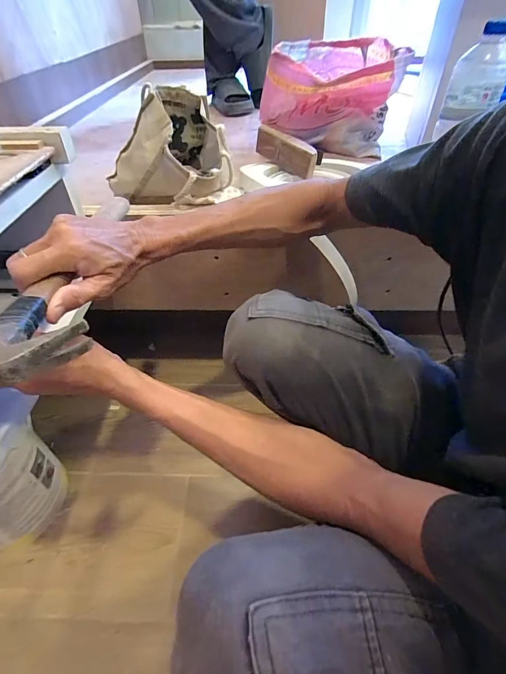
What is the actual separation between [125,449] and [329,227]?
57.2 cm

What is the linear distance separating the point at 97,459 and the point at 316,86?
914 millimetres

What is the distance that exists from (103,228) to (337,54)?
2.715 feet

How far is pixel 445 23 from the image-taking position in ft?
2.424

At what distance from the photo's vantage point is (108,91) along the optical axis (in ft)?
4.129

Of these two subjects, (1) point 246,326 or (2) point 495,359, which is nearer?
(2) point 495,359

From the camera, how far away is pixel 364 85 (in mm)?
723

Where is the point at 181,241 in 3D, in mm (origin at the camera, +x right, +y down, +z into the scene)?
(-78, -105, 363)

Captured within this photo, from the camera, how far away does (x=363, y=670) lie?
0.212 meters

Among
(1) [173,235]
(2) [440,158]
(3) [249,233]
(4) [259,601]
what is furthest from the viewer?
(3) [249,233]

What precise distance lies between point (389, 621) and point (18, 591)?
585mm

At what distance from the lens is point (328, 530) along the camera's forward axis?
0.953ft

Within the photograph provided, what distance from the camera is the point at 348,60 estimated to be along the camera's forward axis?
2.688ft

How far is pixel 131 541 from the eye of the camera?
592 mm

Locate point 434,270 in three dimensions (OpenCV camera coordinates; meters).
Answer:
(0.321, -0.120, 0.608)

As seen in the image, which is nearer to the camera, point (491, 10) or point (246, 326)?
point (246, 326)

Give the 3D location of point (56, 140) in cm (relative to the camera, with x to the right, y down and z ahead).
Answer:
(-25.1, -25.2, 41.3)

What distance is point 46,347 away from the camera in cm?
21.8

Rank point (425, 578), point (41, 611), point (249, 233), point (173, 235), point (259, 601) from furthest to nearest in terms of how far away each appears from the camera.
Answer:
1. point (41, 611)
2. point (249, 233)
3. point (173, 235)
4. point (425, 578)
5. point (259, 601)

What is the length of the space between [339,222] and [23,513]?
0.641 meters

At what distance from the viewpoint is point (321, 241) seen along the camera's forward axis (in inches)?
20.36

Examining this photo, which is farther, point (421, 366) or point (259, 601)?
point (421, 366)

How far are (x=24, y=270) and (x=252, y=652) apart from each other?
299 millimetres
